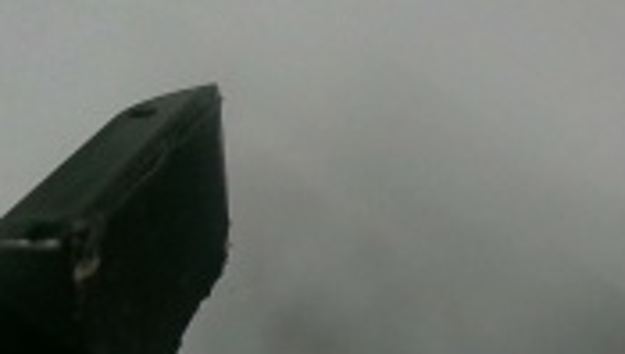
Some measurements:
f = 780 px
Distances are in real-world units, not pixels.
[INFO] est. distance pixel (291, 187) to pixel (491, 277): 4 cm
[INFO] pixel (380, 259) camera range: 14 cm
[INFO] pixel (294, 269) depth estimate: 14 cm
[INFO] pixel (612, 84) depth: 16 cm
[INFO] estimated 3D distance, pixel (616, 316) to pixel (380, 259): 4 cm
[INFO] pixel (491, 277) camera distance: 14 cm
[INFO] pixel (616, 316) camera distance: 13 cm
[INFO] distance from camera to pixel (291, 187): 15 cm
